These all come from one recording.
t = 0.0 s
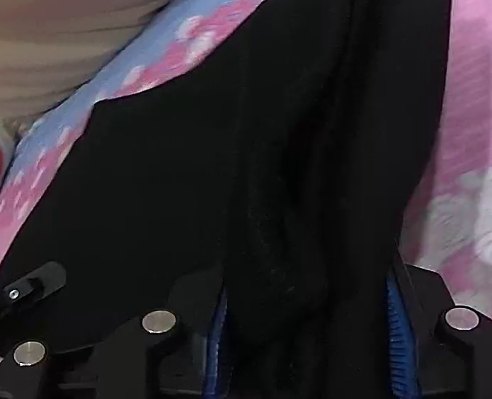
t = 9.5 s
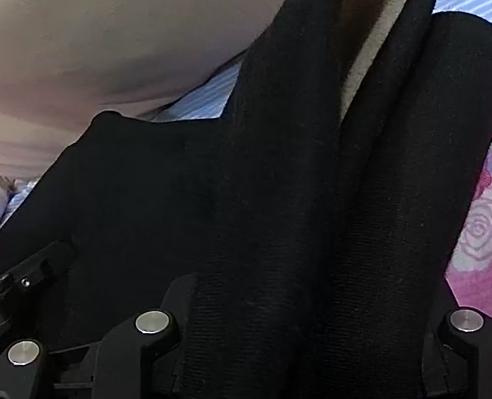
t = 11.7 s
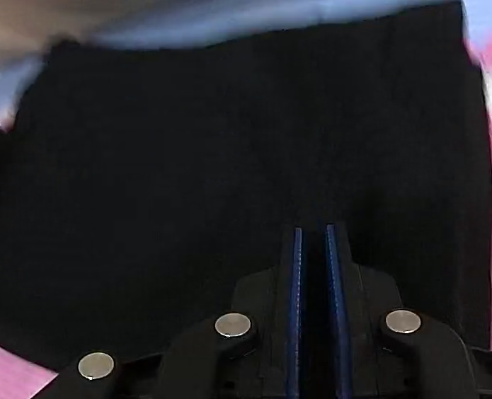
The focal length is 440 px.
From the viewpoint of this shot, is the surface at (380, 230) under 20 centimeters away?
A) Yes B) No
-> A)
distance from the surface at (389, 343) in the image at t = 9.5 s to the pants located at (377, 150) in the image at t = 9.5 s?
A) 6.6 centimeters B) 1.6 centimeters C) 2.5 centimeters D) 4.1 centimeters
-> D)
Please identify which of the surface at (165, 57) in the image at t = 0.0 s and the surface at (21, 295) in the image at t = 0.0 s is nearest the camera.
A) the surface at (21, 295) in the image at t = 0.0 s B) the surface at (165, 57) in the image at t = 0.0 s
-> A)
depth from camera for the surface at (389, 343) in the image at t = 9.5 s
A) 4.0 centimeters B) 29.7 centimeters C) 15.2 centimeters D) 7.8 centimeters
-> D)
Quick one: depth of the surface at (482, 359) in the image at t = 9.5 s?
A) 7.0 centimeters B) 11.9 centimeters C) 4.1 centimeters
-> A)
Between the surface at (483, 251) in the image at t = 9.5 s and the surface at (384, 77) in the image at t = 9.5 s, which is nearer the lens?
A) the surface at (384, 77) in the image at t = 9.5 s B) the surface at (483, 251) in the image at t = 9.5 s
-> A)
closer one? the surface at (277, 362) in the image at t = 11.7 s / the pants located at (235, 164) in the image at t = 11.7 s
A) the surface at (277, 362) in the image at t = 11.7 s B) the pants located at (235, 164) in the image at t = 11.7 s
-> A)
